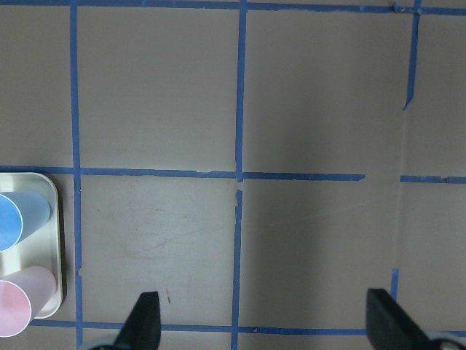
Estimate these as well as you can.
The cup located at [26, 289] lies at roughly forty-three centimetres from the camera.
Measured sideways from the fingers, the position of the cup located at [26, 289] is twenty-eight centimetres to the left.
